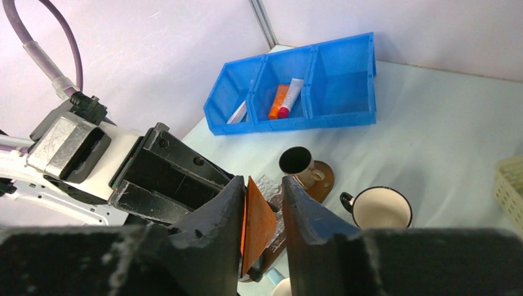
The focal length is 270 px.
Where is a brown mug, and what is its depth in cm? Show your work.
Pixel: (296, 160)
Opposite edges: (288, 149), (311, 186)
Apparent span = √((311 - 288)² + (186 - 149)²) = 44 px
Physical span ≈ 9.0 cm
Distance = focal length · physical span / apparent span = 270 · 9.0 / 44 = 55.2 cm
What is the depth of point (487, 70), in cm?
60.9
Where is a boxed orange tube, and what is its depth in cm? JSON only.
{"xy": [284, 86], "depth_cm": 82.6}
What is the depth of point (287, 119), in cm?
68.0
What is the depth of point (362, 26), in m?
0.750
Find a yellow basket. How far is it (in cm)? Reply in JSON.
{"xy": [509, 166], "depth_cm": 40.2}
